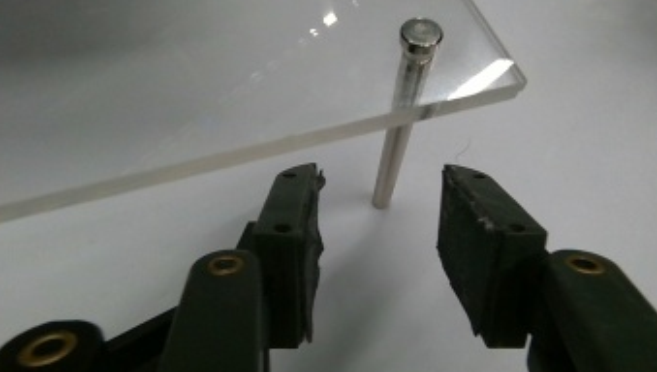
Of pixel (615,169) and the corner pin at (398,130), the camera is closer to the corner pin at (398,130).
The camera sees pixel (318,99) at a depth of 0.16 meters.
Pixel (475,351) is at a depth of 0.12 meters.
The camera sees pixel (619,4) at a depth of 0.24 meters.
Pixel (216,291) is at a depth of 0.06 meters.
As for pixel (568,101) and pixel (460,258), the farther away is pixel (568,101).
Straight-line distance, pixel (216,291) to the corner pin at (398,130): 0.06 meters.
